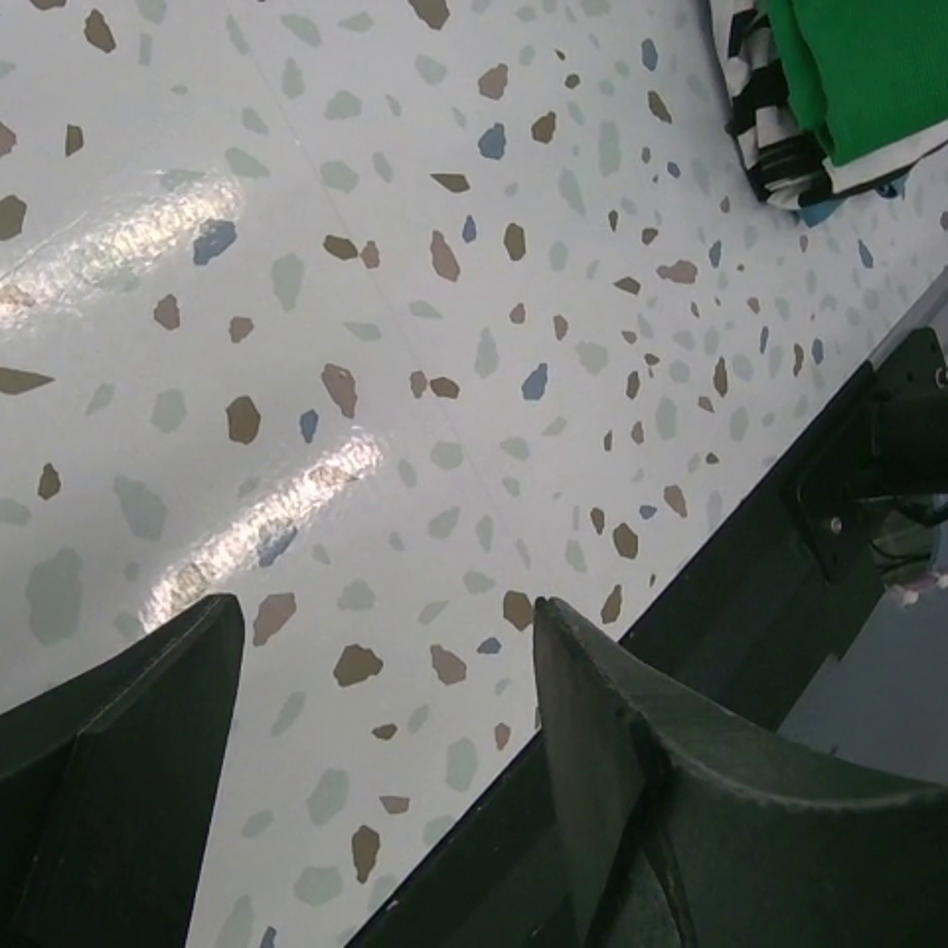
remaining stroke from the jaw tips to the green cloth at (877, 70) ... 0.282 m
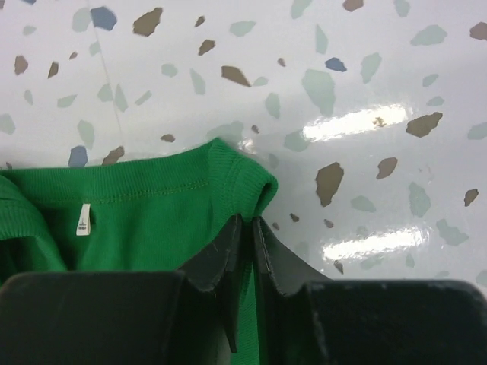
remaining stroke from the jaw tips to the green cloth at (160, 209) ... 0.019 m
